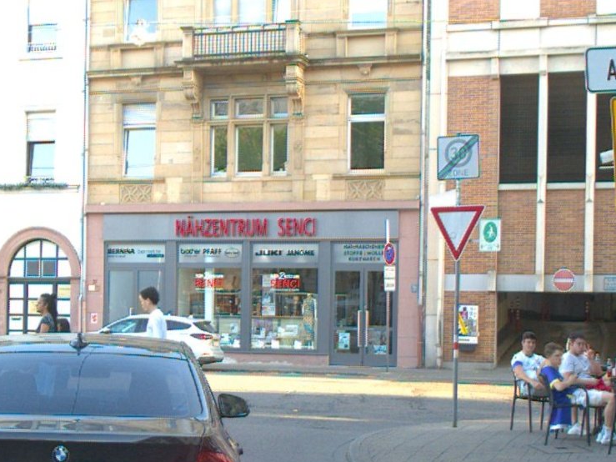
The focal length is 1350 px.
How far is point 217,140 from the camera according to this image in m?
44.9

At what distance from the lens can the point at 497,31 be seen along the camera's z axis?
129 feet

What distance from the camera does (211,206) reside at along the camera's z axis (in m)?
40.9

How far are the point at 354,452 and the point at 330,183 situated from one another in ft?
82.7

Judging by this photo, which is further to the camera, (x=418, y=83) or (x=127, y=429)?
(x=418, y=83)

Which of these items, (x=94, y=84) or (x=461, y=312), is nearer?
(x=461, y=312)

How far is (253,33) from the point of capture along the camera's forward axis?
132 feet

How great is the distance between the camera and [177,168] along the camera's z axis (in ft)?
136

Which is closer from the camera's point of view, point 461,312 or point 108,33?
point 461,312

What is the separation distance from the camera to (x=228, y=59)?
40.0 meters

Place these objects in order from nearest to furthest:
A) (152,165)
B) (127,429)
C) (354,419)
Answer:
(127,429) < (354,419) < (152,165)

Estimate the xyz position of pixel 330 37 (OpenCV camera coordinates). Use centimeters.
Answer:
(64, -547, 4056)

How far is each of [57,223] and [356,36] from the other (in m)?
10.9

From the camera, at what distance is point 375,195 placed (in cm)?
3995

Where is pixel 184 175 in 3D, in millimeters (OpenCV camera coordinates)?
(-3794, -1632, 41411)

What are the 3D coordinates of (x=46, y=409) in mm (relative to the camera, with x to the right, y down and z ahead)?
(-1150, 745, 5829)

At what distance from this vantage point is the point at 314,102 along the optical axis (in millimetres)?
40480

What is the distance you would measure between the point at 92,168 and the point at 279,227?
645 centimetres

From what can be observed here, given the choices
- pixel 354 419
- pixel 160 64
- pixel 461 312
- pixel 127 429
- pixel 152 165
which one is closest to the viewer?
pixel 127 429

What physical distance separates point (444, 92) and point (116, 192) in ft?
34.5

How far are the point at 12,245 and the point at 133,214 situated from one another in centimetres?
432

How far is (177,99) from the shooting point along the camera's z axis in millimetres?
41628

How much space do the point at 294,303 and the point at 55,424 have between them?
3766 cm
